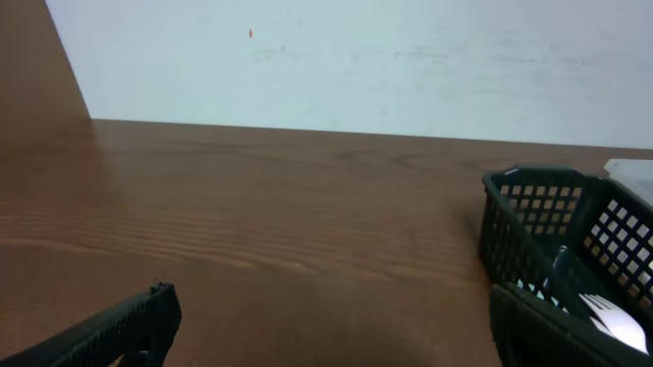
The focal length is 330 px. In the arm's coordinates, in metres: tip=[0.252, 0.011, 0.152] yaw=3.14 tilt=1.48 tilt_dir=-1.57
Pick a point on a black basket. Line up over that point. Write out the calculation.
Black basket: at (541, 218)
Going straight down, the gripper lands: below the picture
Gap right in the picture ≈ 0.231 m
Gap up in the picture ≈ 0.217 m
Picture right, in the arm's axes = (cos(yaw), sin(yaw)) = (cos(3.14), sin(3.14)) = (-1.000, 0.002)
Picture up, in the arm's axes = (-sin(yaw), cos(yaw)) = (-0.002, -1.000)
Move = gap right * picture right + gap up * picture up = 0.231 * (-1.000, 0.002) + 0.217 * (-0.002, -1.000) = (-0.231, -0.217) m
New position = tip + move = (0.252, 0.011) + (-0.231, -0.217) = (0.021, -0.206) m
Distance to move = sqrt((-0.231)^2 + (-0.217)^2) = 0.317 m
Lined up before the move (within 0.02 m)? 0.317 >= 0.02, so no
